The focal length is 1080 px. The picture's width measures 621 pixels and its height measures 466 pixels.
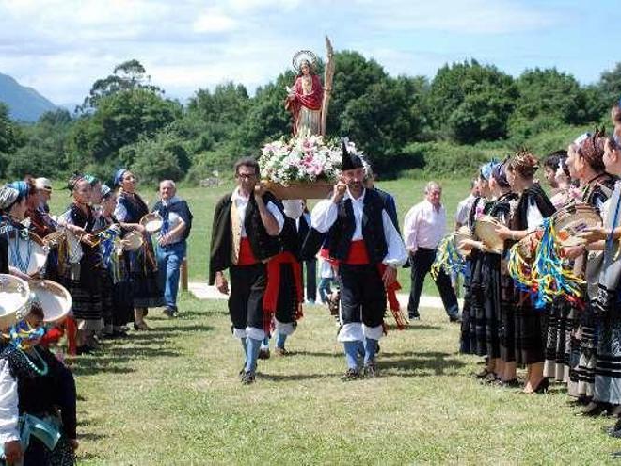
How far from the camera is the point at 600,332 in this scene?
270 inches

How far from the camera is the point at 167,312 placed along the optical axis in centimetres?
1617

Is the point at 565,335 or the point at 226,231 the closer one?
the point at 565,335

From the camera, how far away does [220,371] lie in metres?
11.2

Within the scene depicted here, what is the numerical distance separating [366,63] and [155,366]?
193 ft

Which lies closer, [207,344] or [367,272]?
[367,272]

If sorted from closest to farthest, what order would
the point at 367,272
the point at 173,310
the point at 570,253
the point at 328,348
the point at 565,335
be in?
the point at 570,253, the point at 565,335, the point at 367,272, the point at 328,348, the point at 173,310

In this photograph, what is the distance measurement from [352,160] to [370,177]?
1350 millimetres

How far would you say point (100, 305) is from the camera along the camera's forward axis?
12584 mm

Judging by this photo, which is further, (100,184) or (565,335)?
(100,184)

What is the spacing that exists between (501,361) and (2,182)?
160 ft

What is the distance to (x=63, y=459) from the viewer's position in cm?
553

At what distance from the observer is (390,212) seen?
423 inches

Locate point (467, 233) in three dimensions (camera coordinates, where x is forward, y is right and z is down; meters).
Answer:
(10.16, 1.46, 0.01)

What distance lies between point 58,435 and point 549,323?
4.96 meters

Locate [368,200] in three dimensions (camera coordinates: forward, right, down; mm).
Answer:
(10605, 565, -313)

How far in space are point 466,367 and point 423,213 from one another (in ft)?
15.9

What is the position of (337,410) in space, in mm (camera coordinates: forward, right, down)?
(8919, 220, 1462)

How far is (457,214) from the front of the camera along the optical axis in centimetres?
1414

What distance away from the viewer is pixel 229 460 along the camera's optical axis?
729cm

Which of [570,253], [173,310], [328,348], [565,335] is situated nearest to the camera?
[570,253]

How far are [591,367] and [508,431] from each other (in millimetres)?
842

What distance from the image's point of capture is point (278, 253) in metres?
10.8
